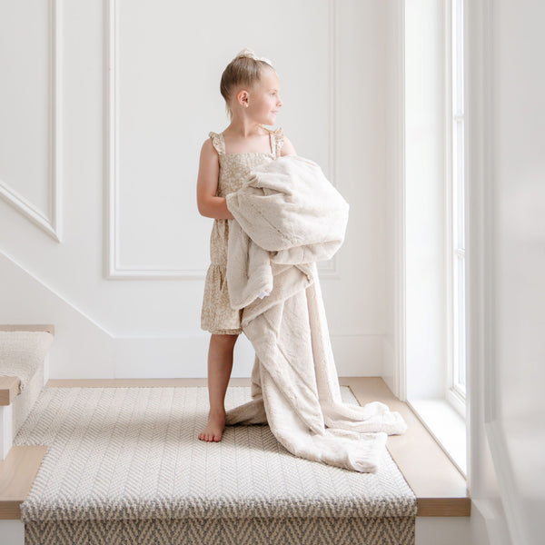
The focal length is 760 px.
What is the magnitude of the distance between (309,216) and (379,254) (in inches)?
42.2

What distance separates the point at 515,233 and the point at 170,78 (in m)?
1.80

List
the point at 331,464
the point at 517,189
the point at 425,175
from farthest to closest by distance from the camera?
the point at 425,175 → the point at 331,464 → the point at 517,189

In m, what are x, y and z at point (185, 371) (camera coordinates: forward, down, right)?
(3.01, 0.39, -0.34)

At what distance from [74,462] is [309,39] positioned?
72.5 inches

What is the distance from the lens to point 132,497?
5.86 feet

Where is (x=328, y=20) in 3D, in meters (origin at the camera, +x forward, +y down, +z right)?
(2.99, -0.99, 0.22)

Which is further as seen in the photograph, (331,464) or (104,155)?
(104,155)

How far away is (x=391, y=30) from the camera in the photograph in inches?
113

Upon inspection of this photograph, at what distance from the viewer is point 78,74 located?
2.94 m

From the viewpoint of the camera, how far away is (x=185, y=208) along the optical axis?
299cm

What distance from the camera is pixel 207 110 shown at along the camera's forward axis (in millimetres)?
2980

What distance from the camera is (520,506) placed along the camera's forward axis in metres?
1.52

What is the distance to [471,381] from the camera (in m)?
1.80

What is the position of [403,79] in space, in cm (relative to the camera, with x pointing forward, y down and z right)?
(265, -67, 46)

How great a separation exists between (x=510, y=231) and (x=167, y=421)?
129 cm

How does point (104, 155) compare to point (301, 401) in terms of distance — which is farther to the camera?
point (104, 155)

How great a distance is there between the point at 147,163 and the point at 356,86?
34.5 inches

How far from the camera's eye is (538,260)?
4.63 ft

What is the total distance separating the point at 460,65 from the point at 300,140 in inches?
28.2

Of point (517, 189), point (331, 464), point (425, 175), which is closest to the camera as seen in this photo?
point (517, 189)

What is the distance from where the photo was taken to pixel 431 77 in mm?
2646
